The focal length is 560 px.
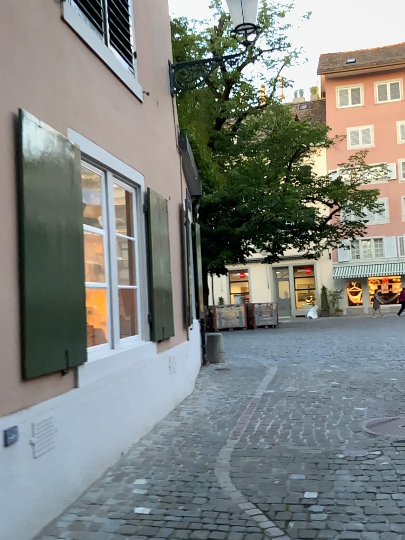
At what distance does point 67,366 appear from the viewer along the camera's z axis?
3530 mm

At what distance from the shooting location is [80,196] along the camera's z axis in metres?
3.92

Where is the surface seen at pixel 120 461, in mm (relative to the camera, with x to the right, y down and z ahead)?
(-606, 1415, 4195)

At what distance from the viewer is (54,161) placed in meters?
3.46

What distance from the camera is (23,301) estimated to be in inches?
117

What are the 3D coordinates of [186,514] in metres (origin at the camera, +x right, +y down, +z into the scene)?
(-0.09, 1.40, 3.24)

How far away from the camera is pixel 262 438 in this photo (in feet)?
15.4

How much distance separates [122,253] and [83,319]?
1.09 meters

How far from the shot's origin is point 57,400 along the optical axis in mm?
3376

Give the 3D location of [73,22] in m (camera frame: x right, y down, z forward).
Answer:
(-0.93, -1.79, 4.05)

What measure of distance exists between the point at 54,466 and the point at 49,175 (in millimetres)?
1703

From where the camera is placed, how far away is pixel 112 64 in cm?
481

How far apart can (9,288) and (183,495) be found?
1702 millimetres

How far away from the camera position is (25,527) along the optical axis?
2.93 meters

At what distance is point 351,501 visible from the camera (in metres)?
3.31
